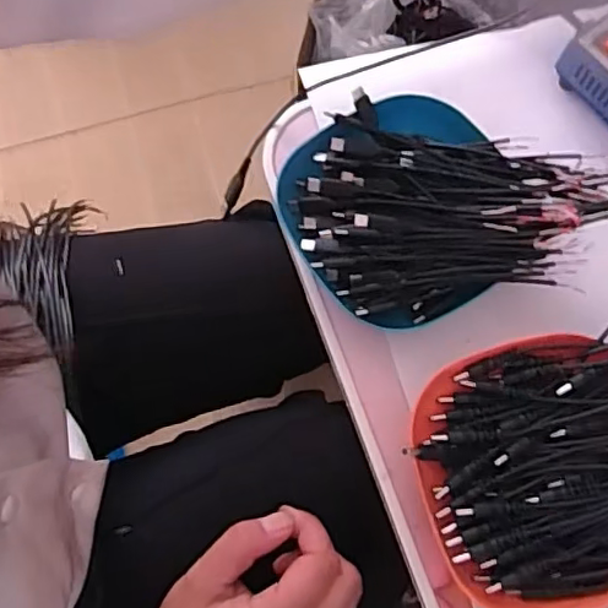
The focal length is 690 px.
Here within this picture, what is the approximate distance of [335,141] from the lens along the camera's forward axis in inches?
16.30

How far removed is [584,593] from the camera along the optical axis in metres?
0.359

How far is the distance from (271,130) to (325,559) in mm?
265

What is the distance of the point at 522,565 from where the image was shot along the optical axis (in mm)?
357

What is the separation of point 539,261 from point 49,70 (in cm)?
84.6

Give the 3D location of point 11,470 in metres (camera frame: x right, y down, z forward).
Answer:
(-0.120, 0.068, 0.300)

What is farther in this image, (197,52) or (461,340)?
(197,52)

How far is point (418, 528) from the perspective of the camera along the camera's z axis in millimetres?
383

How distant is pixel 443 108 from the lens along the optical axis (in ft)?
1.404

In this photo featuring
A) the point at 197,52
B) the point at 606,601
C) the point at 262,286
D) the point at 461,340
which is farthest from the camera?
the point at 197,52

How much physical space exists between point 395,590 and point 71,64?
2.693ft

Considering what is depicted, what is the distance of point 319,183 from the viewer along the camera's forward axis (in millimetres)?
414

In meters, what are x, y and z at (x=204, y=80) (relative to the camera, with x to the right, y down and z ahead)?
(-0.153, -0.349, 1.061)

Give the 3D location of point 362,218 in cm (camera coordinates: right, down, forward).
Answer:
(3.5, -5.1, 40.5)

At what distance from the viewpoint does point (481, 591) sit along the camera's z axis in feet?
1.180

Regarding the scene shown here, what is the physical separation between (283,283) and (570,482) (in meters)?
0.216

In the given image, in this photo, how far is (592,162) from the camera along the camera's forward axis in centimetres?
39.4

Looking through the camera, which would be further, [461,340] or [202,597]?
[461,340]

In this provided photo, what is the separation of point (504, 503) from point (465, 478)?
2.3cm

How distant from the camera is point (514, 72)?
1.560ft

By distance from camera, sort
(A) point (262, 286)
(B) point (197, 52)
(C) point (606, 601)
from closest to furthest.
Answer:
(C) point (606, 601)
(A) point (262, 286)
(B) point (197, 52)

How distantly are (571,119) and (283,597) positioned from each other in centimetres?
36.0
